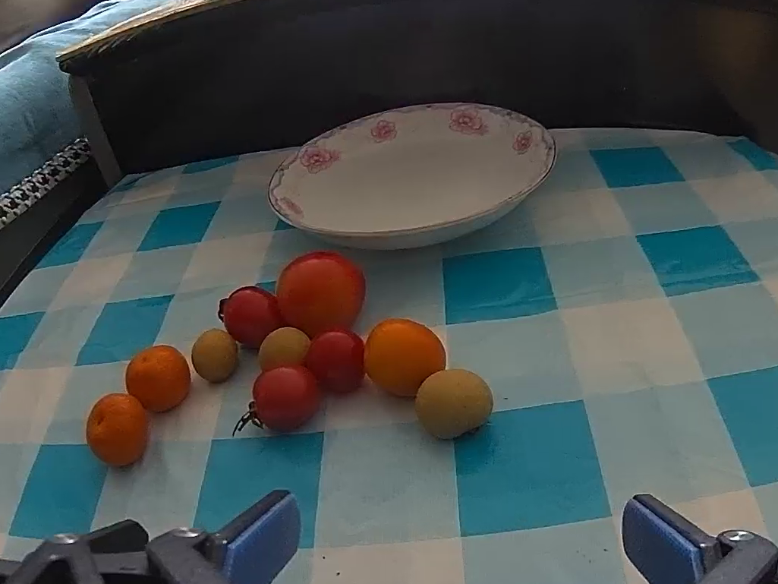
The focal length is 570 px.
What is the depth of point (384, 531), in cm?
21.0
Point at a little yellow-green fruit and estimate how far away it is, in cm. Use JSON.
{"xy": [452, 402], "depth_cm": 22.3}
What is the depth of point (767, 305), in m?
0.26
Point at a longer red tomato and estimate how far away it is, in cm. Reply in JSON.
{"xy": [322, 288], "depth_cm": 26.6}
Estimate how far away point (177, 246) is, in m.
0.36
